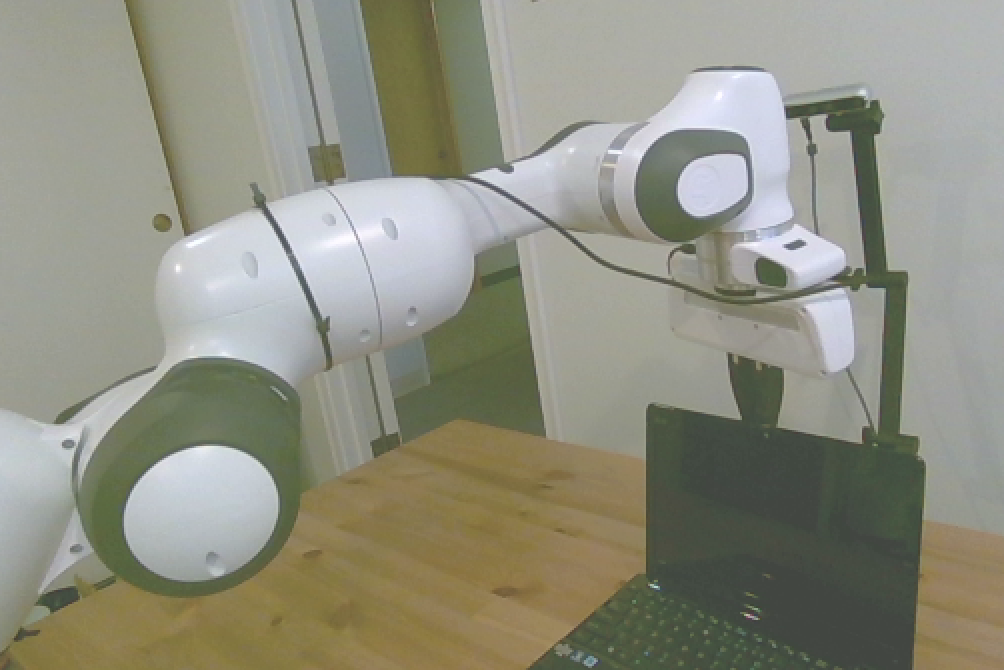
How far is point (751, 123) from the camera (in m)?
0.623
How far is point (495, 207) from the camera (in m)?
0.630
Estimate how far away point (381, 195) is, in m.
0.478
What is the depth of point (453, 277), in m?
0.494
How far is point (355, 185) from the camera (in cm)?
48.3
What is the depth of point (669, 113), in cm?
60.9
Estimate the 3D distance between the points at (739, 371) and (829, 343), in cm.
12.3
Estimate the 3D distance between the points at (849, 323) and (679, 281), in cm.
17.5
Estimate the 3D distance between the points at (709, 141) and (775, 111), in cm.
8.4
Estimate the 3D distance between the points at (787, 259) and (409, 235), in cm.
31.3
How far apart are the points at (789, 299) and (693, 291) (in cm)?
13.0
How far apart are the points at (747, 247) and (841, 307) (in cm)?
9.0
